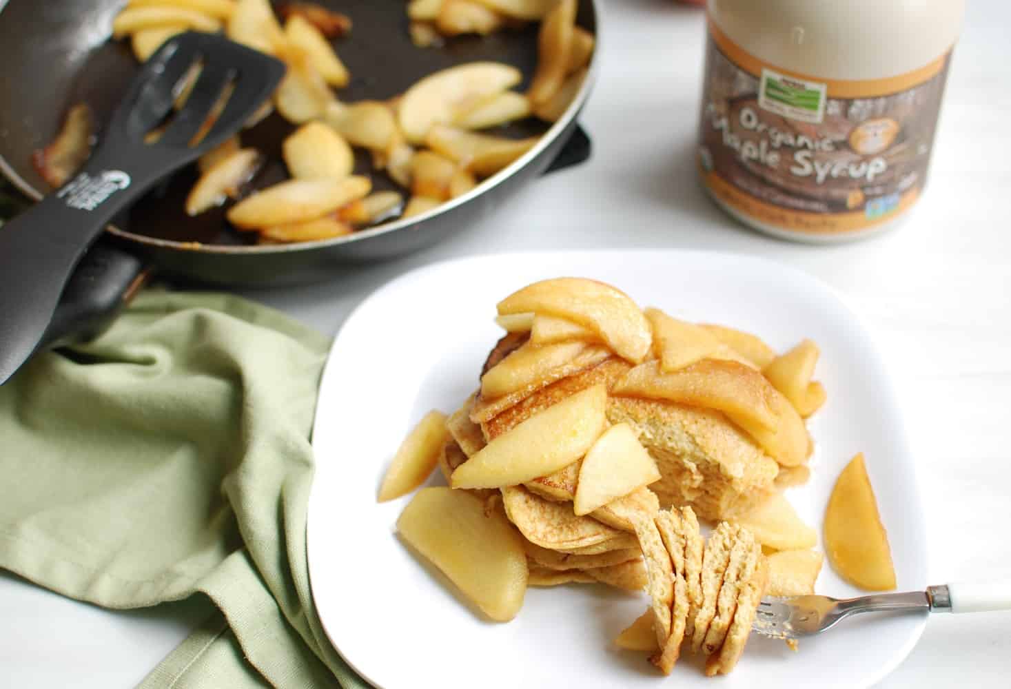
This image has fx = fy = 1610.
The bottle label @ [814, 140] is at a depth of 57.5cm.
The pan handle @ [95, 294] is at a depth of 56.7cm.
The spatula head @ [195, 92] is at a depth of 63.6cm.
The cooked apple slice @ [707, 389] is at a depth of 50.6cm.
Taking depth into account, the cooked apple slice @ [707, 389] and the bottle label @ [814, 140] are 12.1cm apart.
